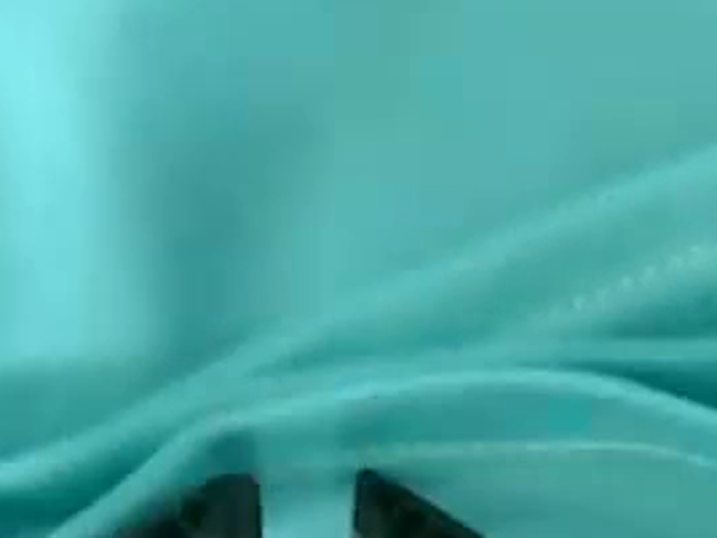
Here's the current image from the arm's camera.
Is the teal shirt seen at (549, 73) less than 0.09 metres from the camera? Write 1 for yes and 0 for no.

0

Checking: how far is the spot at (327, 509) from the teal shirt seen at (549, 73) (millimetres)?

Approx. 50 millimetres

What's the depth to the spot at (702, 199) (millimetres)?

Approx. 122 millimetres

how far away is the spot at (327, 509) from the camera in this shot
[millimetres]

Approx. 125 millimetres

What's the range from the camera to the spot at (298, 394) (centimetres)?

Approx. 12.3 centimetres

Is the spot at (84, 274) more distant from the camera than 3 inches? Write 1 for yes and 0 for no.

1

